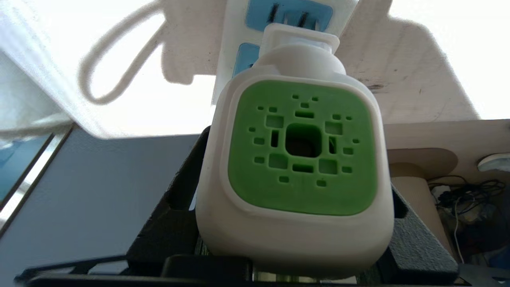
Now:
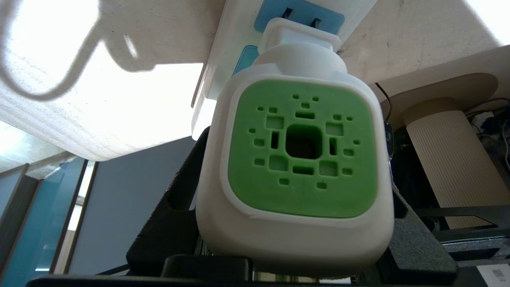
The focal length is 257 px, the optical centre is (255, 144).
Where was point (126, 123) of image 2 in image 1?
[148, 102]
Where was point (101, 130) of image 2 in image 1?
[118, 103]
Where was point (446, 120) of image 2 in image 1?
[411, 185]
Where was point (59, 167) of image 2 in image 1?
[10, 144]
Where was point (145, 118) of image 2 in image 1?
[170, 101]
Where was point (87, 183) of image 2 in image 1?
[38, 169]
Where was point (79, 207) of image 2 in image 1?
[20, 194]
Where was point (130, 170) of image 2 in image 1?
[93, 165]
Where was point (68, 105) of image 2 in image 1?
[97, 66]
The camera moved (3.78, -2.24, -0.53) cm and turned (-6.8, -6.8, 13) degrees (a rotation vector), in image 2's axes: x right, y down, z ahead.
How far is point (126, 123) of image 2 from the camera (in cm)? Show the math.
Same point in image 1: (148, 102)
Lens distortion: small
With the camera's turn undone = (148, 102) rotated by (6.8, 6.8, -13) degrees = (170, 94)
Parallax in x = 170 - 126 = 44 px
Pixels from centre = 170 - 255 = -85 px
Depth = (focal length * move right - pixels from centre * move ahead) / parallax = (257 * 3.78 - (-85) * (-0.53)) / 44 = (971.46 - 45.05) / 44 = 926.41 / 44 = 21.1 cm
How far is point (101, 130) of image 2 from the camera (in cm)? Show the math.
Same point in image 1: (118, 103)
Lens distortion: small
With the camera's turn undone = (118, 103) rotated by (6.8, 6.8, -13) degrees = (144, 102)
Parallax in x = 144 - 101 = 43 px
Pixels from centre = 144 - 255 = -111 px
Depth = (focal length * move right - pixels from centre * move ahead) / parallax = (257 * 3.78 - (-111) * (-0.53)) / 43 = (971.46 - 58.83) / 43 = 912.63 / 43 = 21.2 cm
